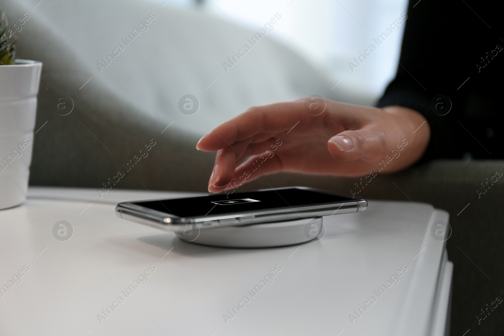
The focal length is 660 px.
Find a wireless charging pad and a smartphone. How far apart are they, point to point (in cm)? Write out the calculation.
Wireless charging pad: at (258, 234), depth ≈ 39.0 cm
Smartphone: at (238, 209), depth ≈ 39.4 cm
Gap across the image ≈ 1.9 cm
Depth gap = 39.4 − 39.0 = 0.4 cm
Distance = √(gap across the image² + depth gap²) = √(1.9² + 0.4²) = 1.9 cm
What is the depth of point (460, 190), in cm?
56.8
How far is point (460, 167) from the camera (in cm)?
57.5
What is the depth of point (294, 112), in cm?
52.6
